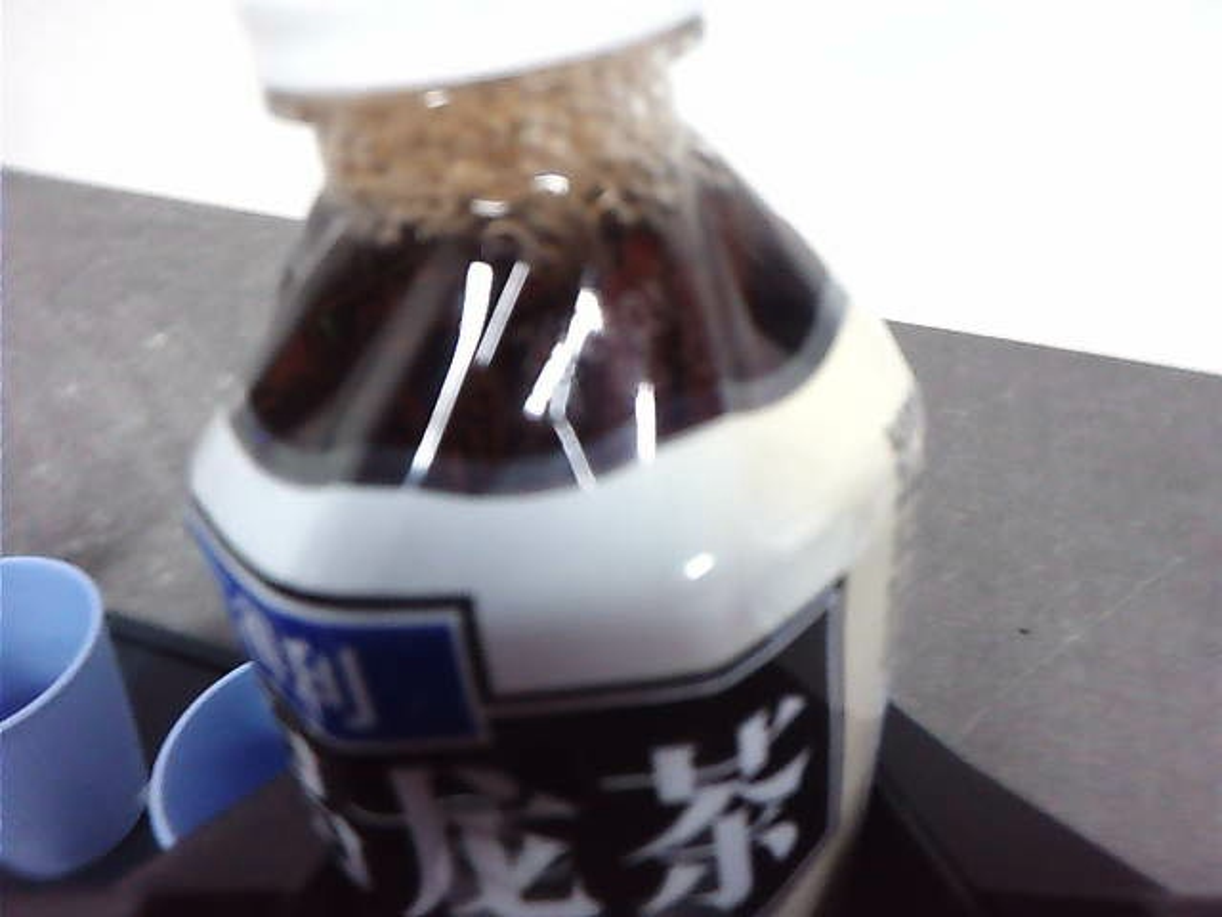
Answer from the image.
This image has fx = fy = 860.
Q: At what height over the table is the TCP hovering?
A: about 25.6 cm
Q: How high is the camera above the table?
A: about 35.8 cm
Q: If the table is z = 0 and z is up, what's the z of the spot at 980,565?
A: about 0.0 cm
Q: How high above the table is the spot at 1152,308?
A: about 6.0 cm
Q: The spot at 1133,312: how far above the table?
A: about 5.4 cm
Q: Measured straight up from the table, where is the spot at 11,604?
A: about 9.8 cm
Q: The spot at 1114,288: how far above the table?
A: about 7.0 cm
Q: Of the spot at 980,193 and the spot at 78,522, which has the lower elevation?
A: the spot at 78,522
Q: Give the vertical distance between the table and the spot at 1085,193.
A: about 13.3 cm
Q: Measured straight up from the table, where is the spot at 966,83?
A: about 19.2 cm
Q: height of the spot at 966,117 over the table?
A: about 17.2 cm
